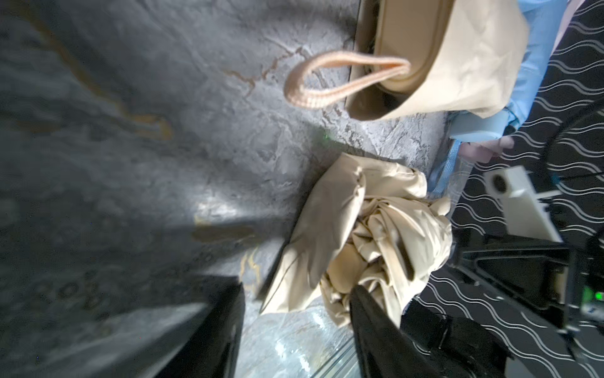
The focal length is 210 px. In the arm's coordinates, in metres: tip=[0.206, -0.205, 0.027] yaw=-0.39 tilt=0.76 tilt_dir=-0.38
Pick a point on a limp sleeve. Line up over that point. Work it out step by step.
Limp sleeve: at (310, 242)
Where the gripper would land: (278, 278)
Gap right in the image ≈ 0.016 m
Gap up in the image ≈ 0.017 m
Image right, in the arm's axes = (cos(yaw), sin(yaw)) = (cos(-0.39), sin(-0.39)) = (0.925, -0.380)
Image up, in the arm's axes = (-sin(yaw), cos(yaw)) = (0.380, 0.925)
Move = gap right × image right + gap up × image up = 0.016 × (0.925, -0.380) + 0.017 × (0.380, 0.925) = (0.021, 0.010) m
Goal = tip + move = (0.206, -0.205) + (0.021, 0.010) = (0.227, -0.195) m
Distance to move = √(0.021² + 0.010²) = 0.023 m
Lined up before moving (within 0.02 m)? 0.023 ≥ 0.02, so no
